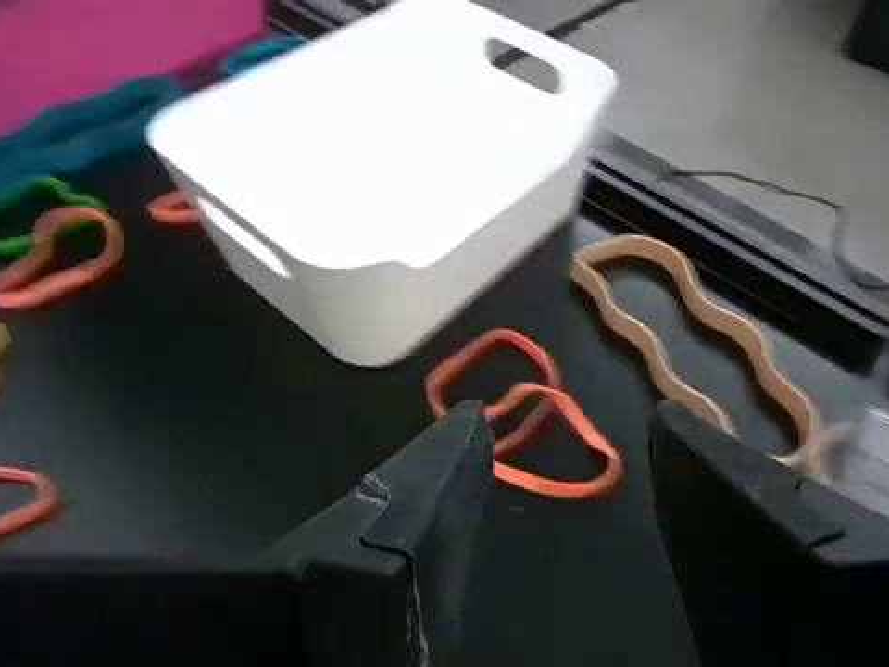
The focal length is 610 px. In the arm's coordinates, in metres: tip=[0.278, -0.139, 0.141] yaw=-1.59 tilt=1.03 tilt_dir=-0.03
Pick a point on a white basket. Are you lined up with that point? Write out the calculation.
White basket: pixel (378, 163)
Where the gripper would land if lowered straight down: (542, 626)
Gap right in the image ≈ -0.095 m
Gap up in the image ≈ 0.247 m
Image right, in the arm's axes = (cos(yaw), sin(yaw)) = (cos(-1.59), sin(-1.59)) = (-0.019, -1.000)
Image up, in the arm's axes = (-sin(yaw), cos(yaw)) = (1.000, -0.019)
Move = gap right × image right + gap up × image up = -0.095 × (-0.019, -1.000) + 0.247 × (1.000, -0.019) = (0.249, 0.090) m
New position = tip + move = (0.278, -0.139) + (0.249, 0.090) = (0.527, -0.049) m
Distance to move = √(0.249² + 0.090²) = 0.265 m
Lined up (within 0.02 m)? 0.265 ≥ 0.02, so no
